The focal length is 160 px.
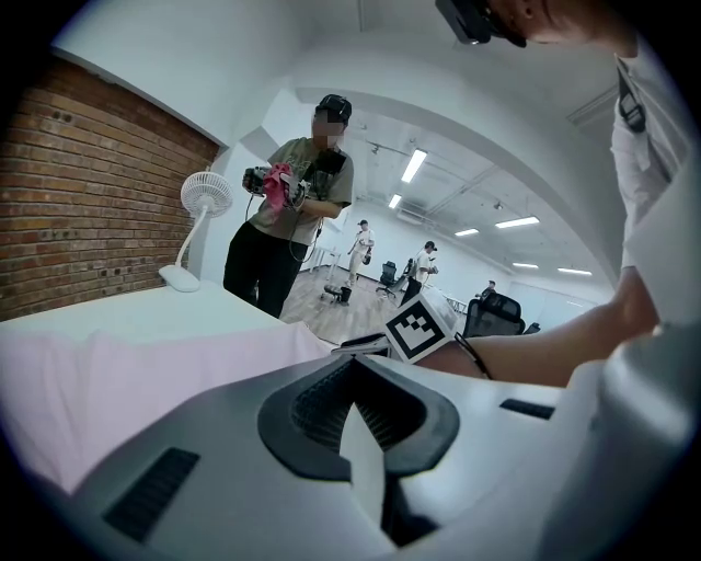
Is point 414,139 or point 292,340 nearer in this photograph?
point 292,340

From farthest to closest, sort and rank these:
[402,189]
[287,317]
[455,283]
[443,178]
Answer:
[455,283]
[402,189]
[443,178]
[287,317]

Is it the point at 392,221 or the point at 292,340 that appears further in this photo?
the point at 392,221

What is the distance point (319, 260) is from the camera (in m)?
4.950

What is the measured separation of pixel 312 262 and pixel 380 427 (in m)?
4.584

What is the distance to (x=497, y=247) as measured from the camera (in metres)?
4.511

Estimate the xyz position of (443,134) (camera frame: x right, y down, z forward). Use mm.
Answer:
(754, -1156, 1001)

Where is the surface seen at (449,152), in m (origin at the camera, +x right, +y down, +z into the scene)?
(1.716, -2.130, 2.230)

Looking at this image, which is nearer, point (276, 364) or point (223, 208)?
point (276, 364)

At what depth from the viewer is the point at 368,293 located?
443.0 cm

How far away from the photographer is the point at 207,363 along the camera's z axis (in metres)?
0.171

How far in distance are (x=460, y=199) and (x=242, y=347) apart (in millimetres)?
4970

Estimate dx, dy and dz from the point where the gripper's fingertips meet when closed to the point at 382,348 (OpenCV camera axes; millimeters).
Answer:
(35, 46, 99)

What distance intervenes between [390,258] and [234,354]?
558.2 centimetres

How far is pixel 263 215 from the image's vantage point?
756 mm

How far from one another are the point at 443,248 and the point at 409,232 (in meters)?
1.301

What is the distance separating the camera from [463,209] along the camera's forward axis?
4.014 m

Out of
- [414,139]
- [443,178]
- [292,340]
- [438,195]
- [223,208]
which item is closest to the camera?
[292,340]

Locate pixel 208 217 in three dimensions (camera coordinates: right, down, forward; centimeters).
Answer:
(-40.7, -16.6, 37.4)

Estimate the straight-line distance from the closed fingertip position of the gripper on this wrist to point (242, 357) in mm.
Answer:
217

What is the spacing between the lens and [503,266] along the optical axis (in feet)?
15.858

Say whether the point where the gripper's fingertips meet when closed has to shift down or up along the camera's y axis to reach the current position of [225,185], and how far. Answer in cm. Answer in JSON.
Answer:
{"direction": "up", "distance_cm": 28.8}

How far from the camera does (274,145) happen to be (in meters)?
1.100

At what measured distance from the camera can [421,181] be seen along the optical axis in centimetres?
360.0

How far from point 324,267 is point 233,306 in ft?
17.080

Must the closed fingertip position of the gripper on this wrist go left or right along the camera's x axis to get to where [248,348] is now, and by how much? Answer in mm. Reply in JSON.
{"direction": "left", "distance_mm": 178}

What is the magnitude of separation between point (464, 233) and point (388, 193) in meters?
2.941
